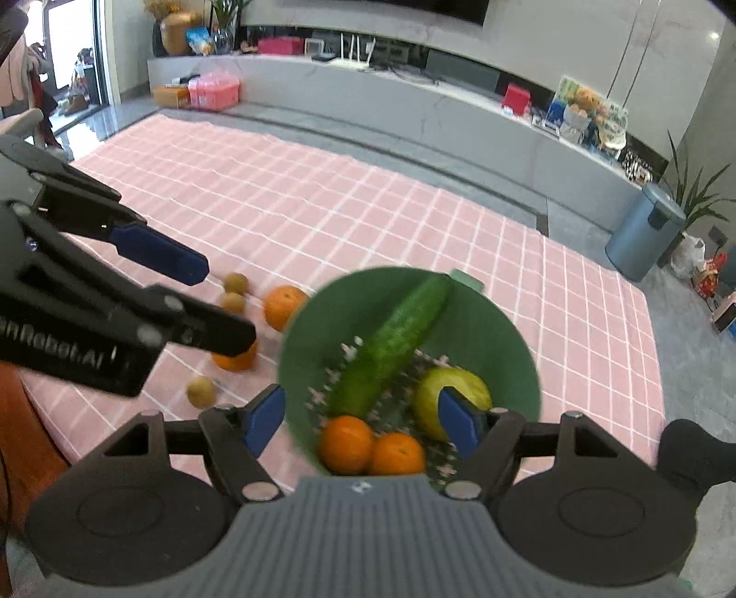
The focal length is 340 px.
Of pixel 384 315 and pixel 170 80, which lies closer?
pixel 384 315

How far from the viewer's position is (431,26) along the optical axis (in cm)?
126.4

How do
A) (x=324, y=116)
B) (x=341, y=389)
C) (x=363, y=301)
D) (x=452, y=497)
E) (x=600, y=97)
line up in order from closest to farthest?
(x=452, y=497)
(x=341, y=389)
(x=363, y=301)
(x=600, y=97)
(x=324, y=116)

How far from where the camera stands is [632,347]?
0.373 m

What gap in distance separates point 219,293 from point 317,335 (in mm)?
138

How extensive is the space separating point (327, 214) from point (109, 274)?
0.378 metres

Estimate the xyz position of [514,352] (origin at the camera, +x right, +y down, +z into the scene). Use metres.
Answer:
(0.121, 0.033, 0.256)

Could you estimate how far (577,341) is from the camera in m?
0.367

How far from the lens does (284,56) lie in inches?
60.78

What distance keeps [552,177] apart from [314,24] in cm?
154.6

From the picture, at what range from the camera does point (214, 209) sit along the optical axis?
421 mm

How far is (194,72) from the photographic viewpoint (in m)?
1.686

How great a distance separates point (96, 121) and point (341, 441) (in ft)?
9.416

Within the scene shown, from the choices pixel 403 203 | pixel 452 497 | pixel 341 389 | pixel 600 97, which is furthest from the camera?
pixel 600 97

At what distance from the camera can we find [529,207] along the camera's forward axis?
135.8 centimetres

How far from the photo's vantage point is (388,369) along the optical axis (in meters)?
0.251

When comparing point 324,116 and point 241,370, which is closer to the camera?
point 241,370

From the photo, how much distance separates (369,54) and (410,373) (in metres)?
1.808

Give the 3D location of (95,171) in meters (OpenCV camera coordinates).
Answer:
(-0.502, -0.264, 0.467)

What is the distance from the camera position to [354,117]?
1.582 meters

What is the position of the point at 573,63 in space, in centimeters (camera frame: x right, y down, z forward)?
(99.8, -116.8, 108.1)

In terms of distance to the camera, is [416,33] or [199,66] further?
[199,66]

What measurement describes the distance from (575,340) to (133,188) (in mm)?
672
